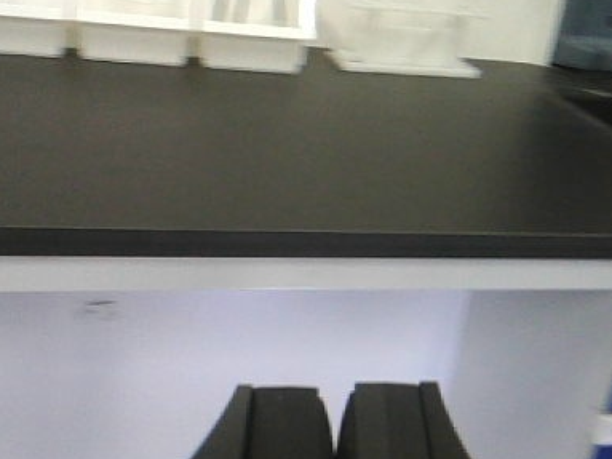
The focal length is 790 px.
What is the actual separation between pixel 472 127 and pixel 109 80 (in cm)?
44.8

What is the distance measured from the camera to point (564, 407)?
0.890 meters

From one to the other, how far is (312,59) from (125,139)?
0.512 m

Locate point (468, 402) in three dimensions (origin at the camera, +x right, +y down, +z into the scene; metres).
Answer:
(0.237, 0.252, 1.147)

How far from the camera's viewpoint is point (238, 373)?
1156 millimetres

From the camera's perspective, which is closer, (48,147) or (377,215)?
(377,215)

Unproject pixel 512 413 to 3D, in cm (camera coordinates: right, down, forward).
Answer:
(26.6, 23.7, 101.4)

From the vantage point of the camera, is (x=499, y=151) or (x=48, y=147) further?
(x=499, y=151)

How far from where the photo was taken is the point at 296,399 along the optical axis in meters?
0.115

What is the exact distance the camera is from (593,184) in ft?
2.677

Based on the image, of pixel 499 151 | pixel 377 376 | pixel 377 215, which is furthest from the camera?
pixel 377 376

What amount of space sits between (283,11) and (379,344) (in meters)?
0.518

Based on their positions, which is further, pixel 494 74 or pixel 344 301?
pixel 494 74

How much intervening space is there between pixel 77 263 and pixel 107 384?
53.7 cm

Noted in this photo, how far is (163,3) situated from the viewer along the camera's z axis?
107.6cm

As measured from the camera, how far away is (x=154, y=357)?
43.75 inches

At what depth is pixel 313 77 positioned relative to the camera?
43.98 inches

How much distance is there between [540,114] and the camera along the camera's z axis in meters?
1.070

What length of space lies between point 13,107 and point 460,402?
0.738 meters

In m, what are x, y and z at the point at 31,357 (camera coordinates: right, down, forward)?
(-0.365, 0.170, 1.070)

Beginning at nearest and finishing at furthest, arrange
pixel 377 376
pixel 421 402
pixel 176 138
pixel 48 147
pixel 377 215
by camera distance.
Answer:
pixel 421 402 < pixel 377 215 < pixel 48 147 < pixel 176 138 < pixel 377 376

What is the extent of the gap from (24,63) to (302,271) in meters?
0.548

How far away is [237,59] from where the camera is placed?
3.643 feet
